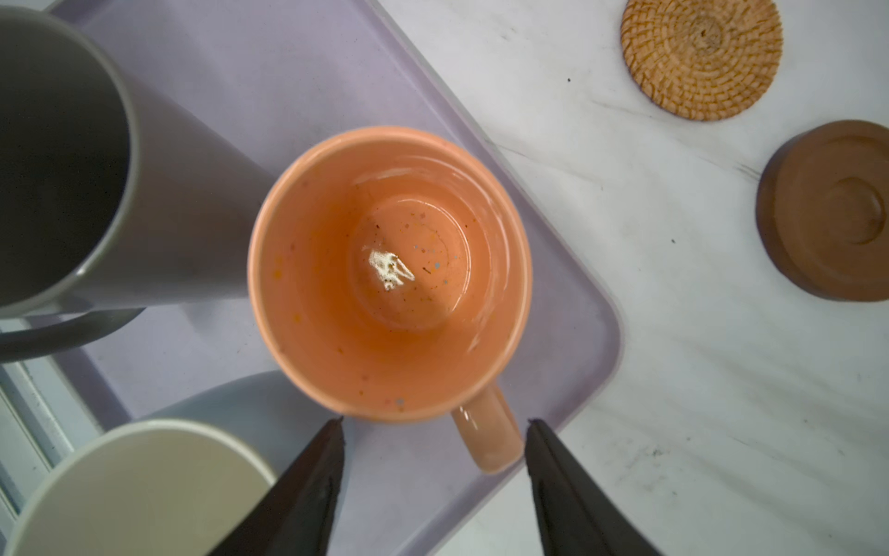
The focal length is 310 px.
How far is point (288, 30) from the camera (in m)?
0.206
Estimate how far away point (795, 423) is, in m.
0.197
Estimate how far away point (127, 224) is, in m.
0.086
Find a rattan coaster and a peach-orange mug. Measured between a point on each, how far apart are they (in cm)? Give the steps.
Rattan coaster: at (702, 49), depth ≈ 20.8 cm
Peach-orange mug: at (390, 263), depth ≈ 17.1 cm
Offset across the image ≈ 24.4 cm
Depth offset = 20.8 - 17.1 = 3.7 cm
Straight-line distance = √(offset across the image² + depth offset²) = √(24.4² + 3.7²) = 24.7 cm
